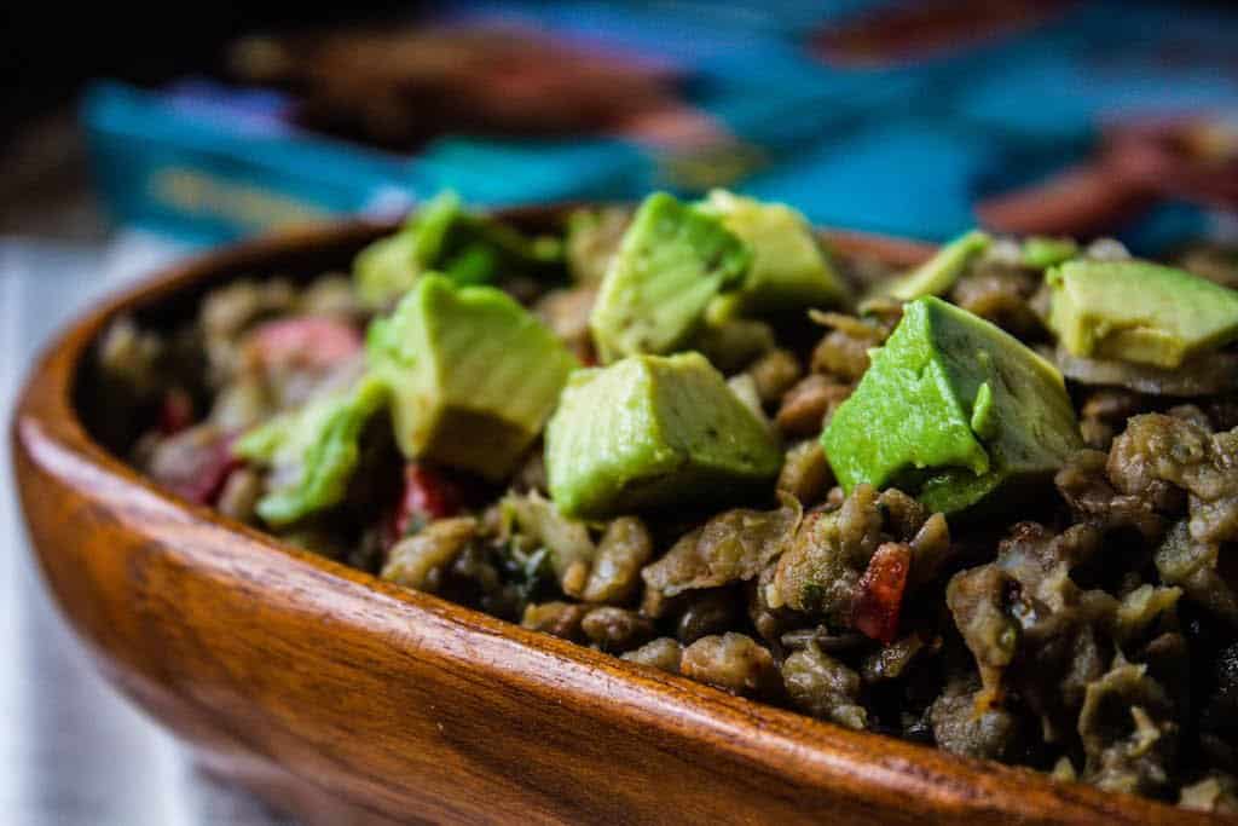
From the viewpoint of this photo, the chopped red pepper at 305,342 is 10 inches away.
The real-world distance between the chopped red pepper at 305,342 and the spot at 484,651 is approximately 3 inches.
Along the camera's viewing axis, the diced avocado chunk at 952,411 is 7 inches out.
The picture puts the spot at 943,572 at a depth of 7 inches.
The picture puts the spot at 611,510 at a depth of 8 inches.
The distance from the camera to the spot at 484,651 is 7 inches.
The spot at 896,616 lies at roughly 7 inches from the camera.
